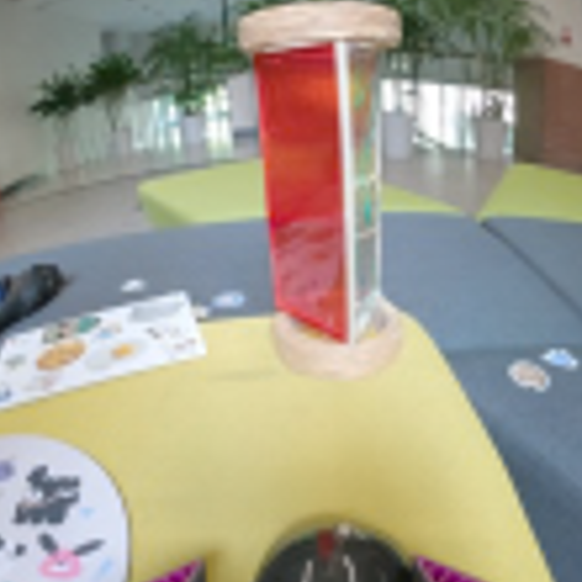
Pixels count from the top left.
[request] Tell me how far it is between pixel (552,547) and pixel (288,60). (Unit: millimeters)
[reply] ~369mm
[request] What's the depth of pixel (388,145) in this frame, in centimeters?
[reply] ~401.8cm
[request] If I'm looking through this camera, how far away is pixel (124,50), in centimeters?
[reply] ~576.4cm
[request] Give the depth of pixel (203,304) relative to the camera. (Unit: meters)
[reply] ~0.558m
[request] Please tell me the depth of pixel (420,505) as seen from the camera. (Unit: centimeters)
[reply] ~22.2cm
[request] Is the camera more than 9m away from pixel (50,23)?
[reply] no
